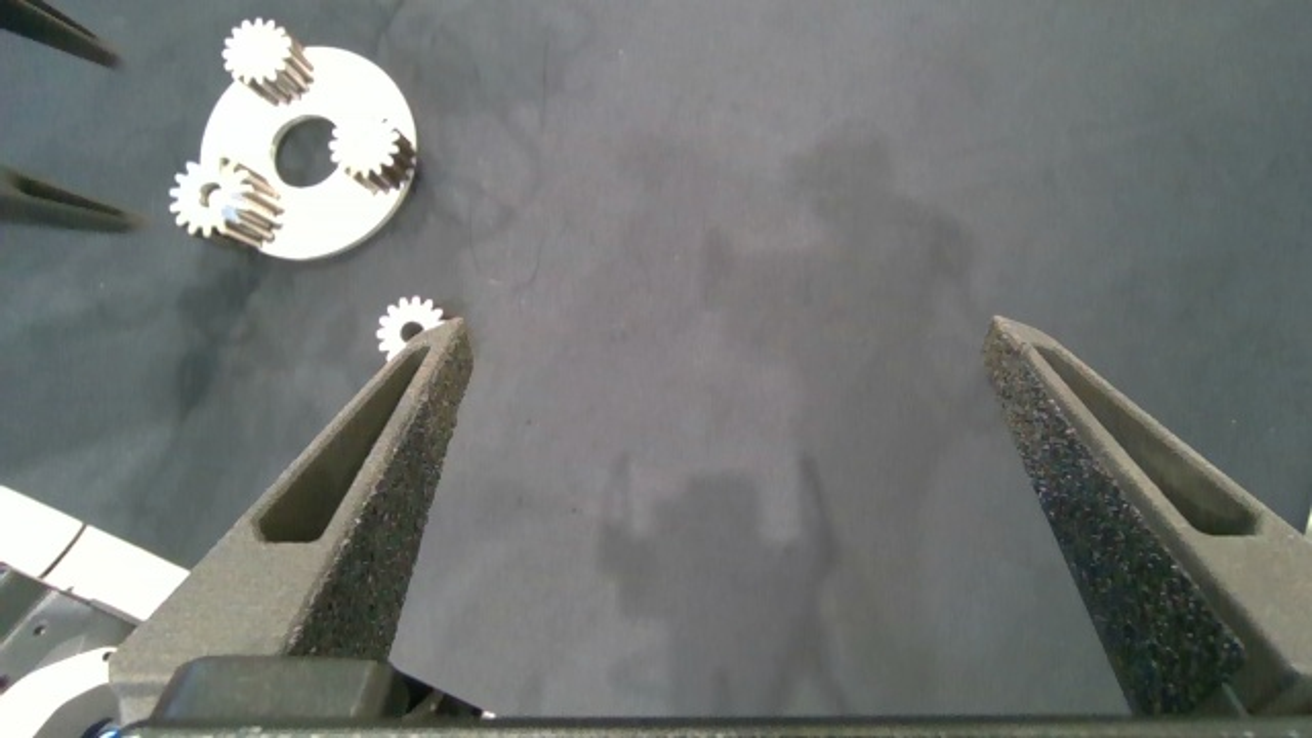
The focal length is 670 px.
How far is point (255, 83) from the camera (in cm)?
39.5
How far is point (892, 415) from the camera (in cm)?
38.2
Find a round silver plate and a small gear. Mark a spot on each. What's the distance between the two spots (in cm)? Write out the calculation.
Round silver plate: pixel (335, 214), depth ≈ 41.0 cm
Small gear: pixel (402, 316), depth ≈ 38.1 cm
Gap in the image plane ≈ 8.5 cm
Depth gap = 41.0 − 38.1 = 2.9 cm
Distance = √(gap in the image plane² + depth gap²) = √(8.5² + 2.9²) = 9.0 cm
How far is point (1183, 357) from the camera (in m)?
0.375
